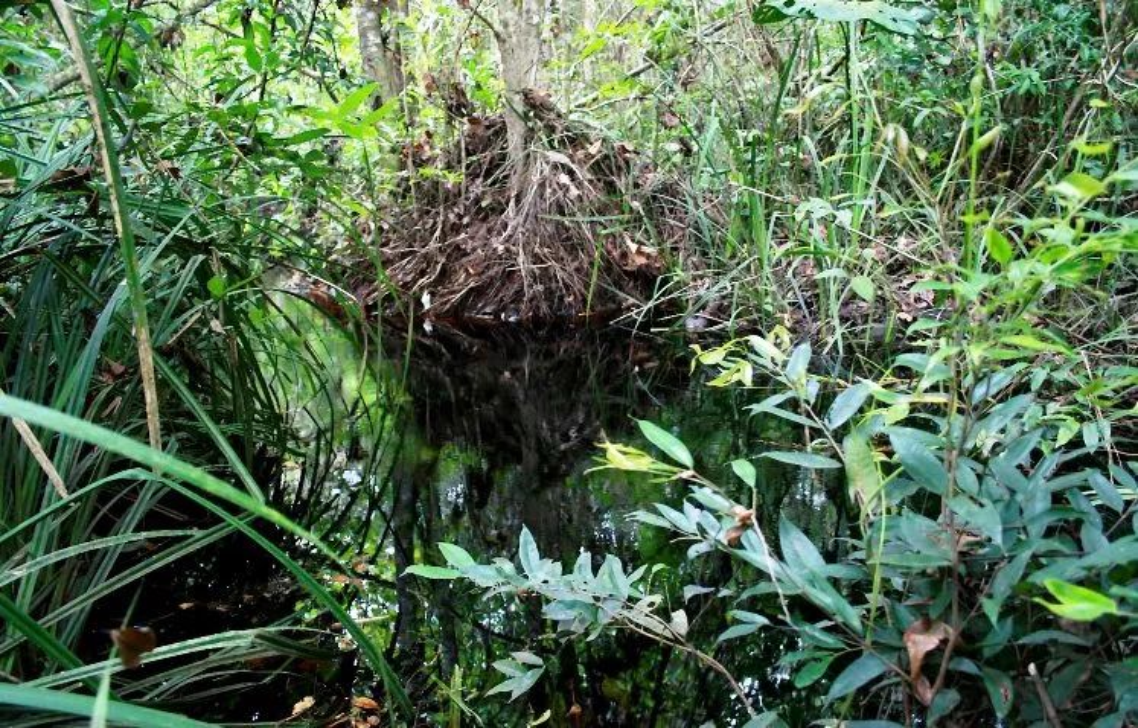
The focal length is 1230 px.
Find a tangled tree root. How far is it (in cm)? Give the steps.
Pixel: (533, 229)
Opposite edges: (384, 238), (680, 217)
Size in the image = √((680 - 384)² + (238 - 217)²) = 297 px
Physical size ≈ 111.9 cm
Depth = focal length · physical size / size in the image = 1230 · 111.9 / 297 = 463.4 cm
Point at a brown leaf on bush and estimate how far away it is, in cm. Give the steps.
Pixel: (920, 648)
Opposite edges: (917, 698), (928, 619)
Size in the image = √((928 - 917)² + (698 - 619)²) = 80 px
Physical size ≈ 7.2 cm
Depth = focal length · physical size / size in the image = 1230 · 7.2 / 80 = 110.7 cm
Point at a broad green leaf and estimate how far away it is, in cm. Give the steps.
Pixel: (803, 459)
Opposite edges: (759, 456), (840, 465)
Size in the image = √((840 - 759)² + (465 - 456)²) = 81 px
Physical size ≈ 8.3 cm
Depth = focal length · physical size / size in the image = 1230 · 8.3 / 81 = 126.0 cm
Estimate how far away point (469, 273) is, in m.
4.775
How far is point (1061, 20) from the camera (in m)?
2.902
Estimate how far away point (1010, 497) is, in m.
1.170
